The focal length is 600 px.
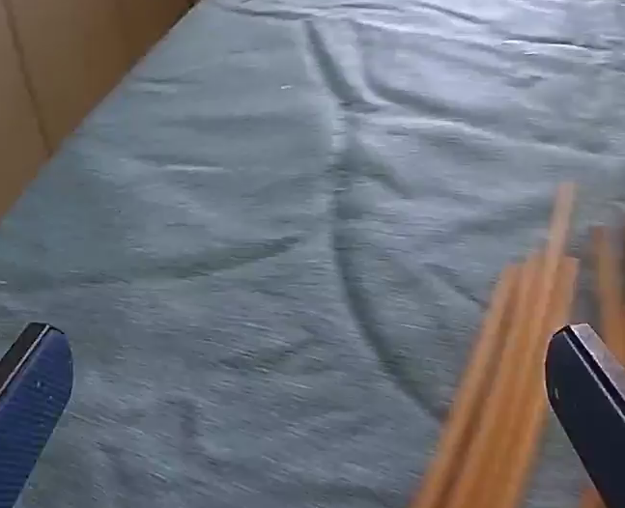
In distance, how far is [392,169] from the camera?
29.3 cm

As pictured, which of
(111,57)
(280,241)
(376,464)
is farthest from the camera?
(111,57)

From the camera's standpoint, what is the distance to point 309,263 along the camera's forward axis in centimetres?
25.2

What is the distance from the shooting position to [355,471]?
0.634 ft

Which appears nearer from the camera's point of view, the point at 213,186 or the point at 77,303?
the point at 77,303

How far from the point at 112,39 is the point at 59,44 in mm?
234

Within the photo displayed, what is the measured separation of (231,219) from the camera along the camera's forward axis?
0.264 meters

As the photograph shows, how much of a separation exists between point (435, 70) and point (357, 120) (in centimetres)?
7.8

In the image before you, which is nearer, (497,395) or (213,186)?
(497,395)

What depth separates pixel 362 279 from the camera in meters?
0.248

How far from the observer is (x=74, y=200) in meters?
0.262

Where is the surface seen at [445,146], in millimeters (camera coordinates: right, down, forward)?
(72, -57, 309)

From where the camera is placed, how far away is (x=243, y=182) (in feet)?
0.919

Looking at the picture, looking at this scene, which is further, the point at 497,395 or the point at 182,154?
the point at 182,154

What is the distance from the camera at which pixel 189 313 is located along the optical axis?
0.756 ft

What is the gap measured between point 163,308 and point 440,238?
12.5cm

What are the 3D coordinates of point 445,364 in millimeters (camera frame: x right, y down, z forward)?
(51, 44, 223)

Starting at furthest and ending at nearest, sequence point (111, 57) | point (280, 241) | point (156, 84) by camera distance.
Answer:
point (111, 57), point (156, 84), point (280, 241)

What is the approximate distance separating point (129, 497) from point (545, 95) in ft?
1.063

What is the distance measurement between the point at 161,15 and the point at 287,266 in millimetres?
1553

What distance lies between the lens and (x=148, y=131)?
0.298 meters

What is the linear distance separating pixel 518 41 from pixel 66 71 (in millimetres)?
1117

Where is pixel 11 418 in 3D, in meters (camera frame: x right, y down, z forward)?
(-0.049, 0.029, 0.086)
